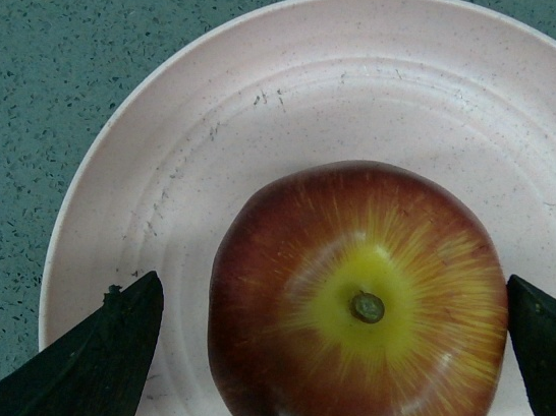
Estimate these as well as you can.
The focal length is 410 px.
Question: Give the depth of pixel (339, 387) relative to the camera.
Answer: ~0.080 metres

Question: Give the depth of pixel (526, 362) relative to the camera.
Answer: ~0.088 metres

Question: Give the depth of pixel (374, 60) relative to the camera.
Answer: ~0.163 metres

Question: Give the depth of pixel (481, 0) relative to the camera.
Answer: ~0.185 metres

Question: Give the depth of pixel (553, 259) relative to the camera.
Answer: ~0.151 metres

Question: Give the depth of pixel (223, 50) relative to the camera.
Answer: ~0.154 metres

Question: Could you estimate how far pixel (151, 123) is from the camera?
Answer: ~0.152 metres

